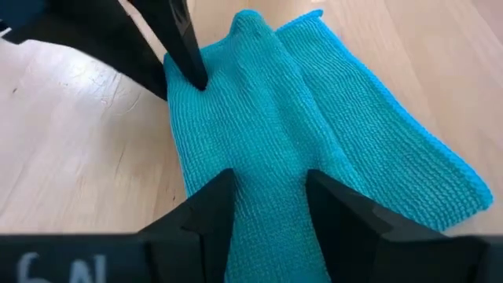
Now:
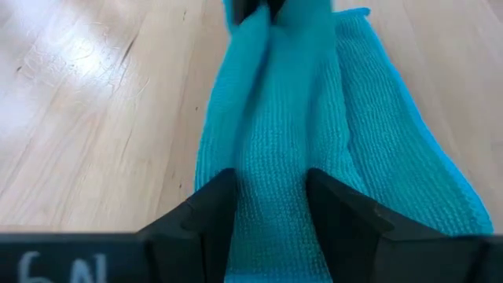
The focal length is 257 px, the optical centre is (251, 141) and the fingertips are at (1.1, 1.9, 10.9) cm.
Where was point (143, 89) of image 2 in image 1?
[135, 104]
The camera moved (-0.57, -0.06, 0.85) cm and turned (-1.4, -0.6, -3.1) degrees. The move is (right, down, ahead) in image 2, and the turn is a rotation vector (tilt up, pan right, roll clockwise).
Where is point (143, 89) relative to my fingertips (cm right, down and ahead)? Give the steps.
Match in image 1: (135, 104)
Lens distortion: small
With the camera's turn undone = (135, 104) rotated by (1.4, 0.6, 3.1) degrees = (140, 92)
Shift in x = 140 − 143 = -3 px, too small to triangulate
Depth ≈ 14.7 cm
Right of the camera = (x − centre x) × depth / focal length = (143 − 251) × 14.7 / 257 = -6.2 cm
Down from the camera = (y − centre y) × depth / focal length = (89 − 141) × 14.7 / 257 = -3.0 cm
From the fingertips = (right, down, depth) − fingertips = (-6.2, -3.0, 14.7) − (1.1, 1.9, 10.9) = (-7.3, -4.9, 3.8) cm
Between the fingers? no
